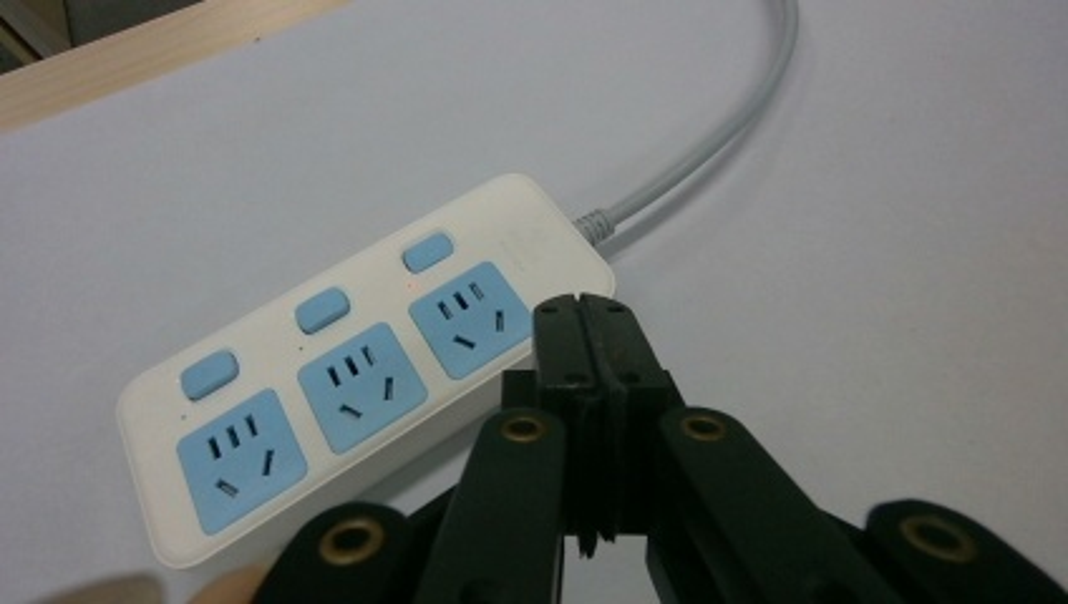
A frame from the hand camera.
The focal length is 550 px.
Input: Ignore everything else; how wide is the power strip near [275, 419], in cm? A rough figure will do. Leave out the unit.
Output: 7
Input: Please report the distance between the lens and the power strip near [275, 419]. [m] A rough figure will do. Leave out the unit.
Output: 0.17
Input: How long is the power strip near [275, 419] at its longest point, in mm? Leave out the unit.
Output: 165
